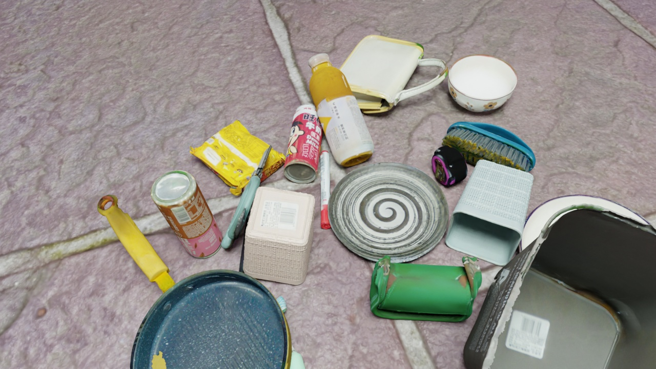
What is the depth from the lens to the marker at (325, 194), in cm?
74.1
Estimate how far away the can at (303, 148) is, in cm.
77.7
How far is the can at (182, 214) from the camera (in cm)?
64.7
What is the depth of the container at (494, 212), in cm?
65.6
